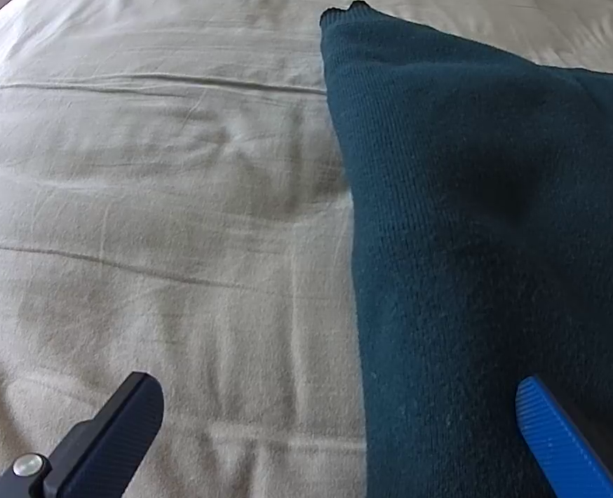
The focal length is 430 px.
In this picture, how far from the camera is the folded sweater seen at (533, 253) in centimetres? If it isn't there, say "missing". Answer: 14
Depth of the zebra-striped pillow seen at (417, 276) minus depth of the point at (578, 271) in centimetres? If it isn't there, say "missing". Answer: missing
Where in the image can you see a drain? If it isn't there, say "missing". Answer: missing
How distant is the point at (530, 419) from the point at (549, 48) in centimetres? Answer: 36
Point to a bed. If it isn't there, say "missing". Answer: (91, 198)
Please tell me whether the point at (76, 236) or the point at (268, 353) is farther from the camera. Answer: point at (76, 236)
